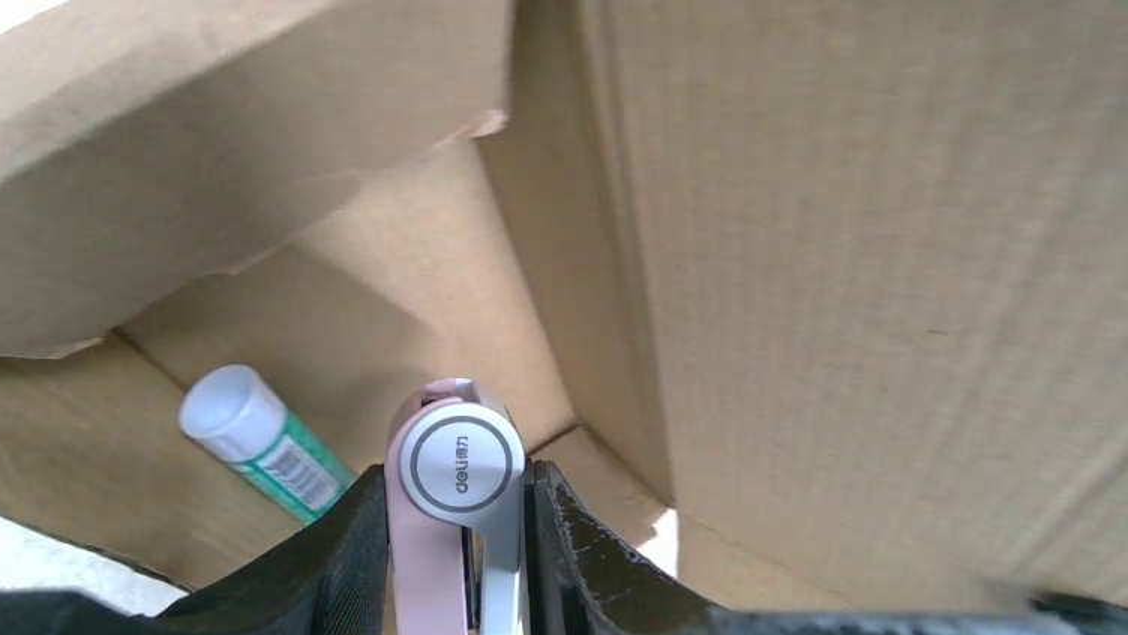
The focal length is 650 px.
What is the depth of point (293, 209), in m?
0.105
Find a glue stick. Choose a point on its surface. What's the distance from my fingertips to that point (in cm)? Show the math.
Where the fingertips would meet: pixel (467, 472), depth ≈ 14.8 cm
Glue stick: pixel (233, 416), depth ≈ 14.5 cm
Forward = object depth - fingertip depth = 14.5 - 14.8 = -0.3 cm
Right of the fingertips ≈ -5.3 cm
Down from the fingertips ≈ -1.3 cm
Straight-line distance = √(forward² + right² + down²) = √((-0.3)² + (-5.3)² + (-1.3)²) = 5.5 cm
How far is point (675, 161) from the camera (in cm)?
9.7
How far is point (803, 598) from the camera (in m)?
0.183
